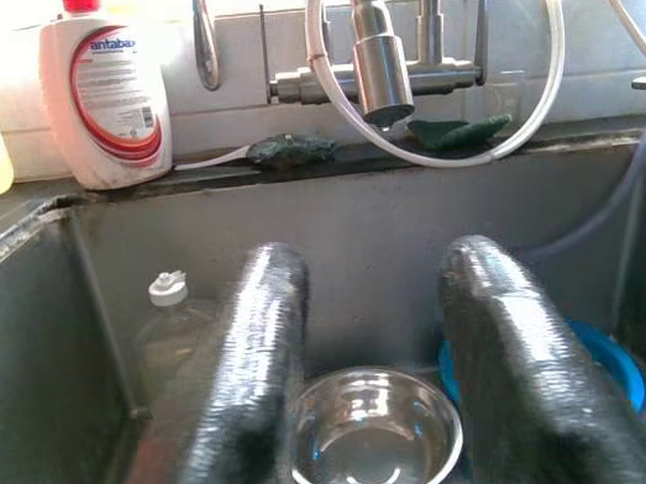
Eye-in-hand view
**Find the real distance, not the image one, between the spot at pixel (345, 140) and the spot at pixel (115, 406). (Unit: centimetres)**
31.1

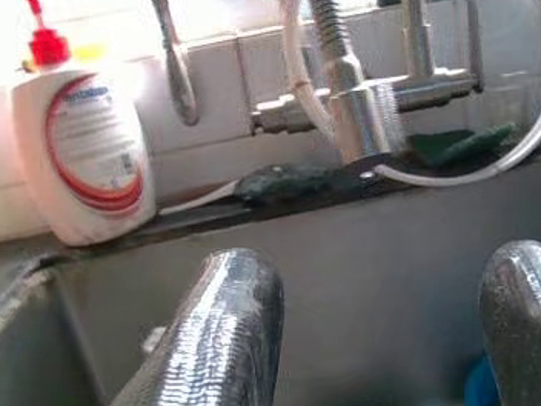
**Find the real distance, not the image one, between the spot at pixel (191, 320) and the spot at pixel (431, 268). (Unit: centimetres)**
44.2

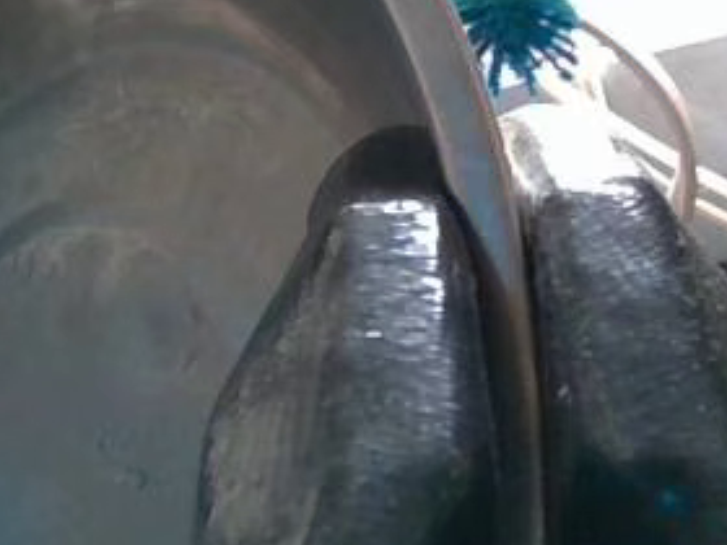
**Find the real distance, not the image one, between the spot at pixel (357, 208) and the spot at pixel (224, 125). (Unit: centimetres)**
7.3

